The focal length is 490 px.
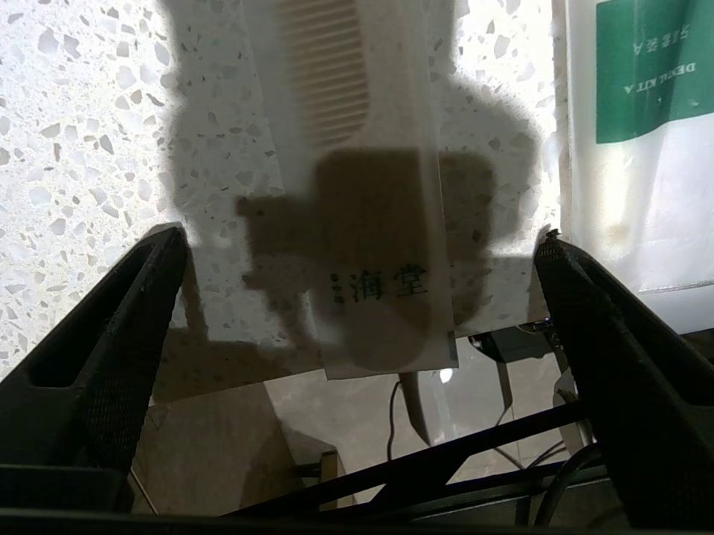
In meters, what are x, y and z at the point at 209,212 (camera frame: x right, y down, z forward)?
(-0.039, -0.014, 0.124)

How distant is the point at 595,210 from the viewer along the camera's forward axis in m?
0.121

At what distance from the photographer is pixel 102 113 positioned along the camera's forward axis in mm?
113

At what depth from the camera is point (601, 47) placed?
0.338ft

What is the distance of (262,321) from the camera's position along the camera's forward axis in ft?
0.451

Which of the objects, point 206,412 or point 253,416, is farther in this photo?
point 253,416

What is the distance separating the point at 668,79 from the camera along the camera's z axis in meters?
0.108

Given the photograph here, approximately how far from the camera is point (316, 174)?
121 mm

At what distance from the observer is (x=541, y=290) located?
0.137 m

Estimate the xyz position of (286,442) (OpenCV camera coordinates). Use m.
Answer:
(-0.186, 0.458, 1.253)

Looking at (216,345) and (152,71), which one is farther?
(216,345)

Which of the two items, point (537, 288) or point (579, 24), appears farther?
point (537, 288)

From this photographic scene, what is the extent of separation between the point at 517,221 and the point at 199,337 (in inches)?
3.68

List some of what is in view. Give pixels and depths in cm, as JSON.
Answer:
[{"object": "green-label packet", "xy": [657, 149], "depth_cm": 11.2}, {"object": "wrapped comb packet", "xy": [359, 186], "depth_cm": 12.3}]

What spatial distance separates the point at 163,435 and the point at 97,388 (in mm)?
698

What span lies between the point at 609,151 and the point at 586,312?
37 millimetres

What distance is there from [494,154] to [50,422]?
0.107 metres

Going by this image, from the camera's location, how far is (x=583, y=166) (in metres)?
0.115
